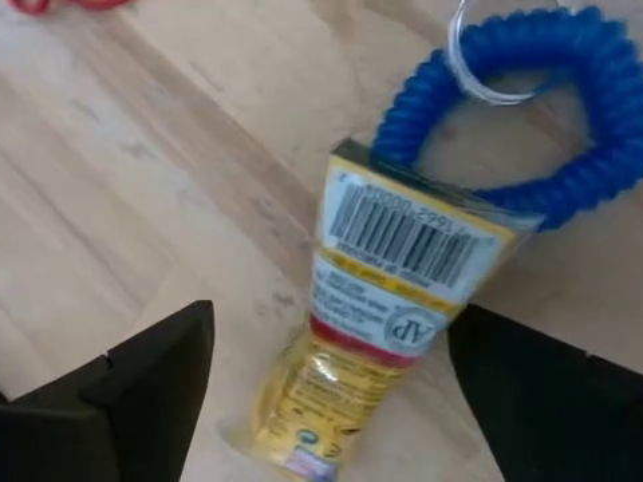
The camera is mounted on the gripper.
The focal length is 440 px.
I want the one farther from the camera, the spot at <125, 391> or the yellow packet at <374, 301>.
yellow packet at <374, 301>
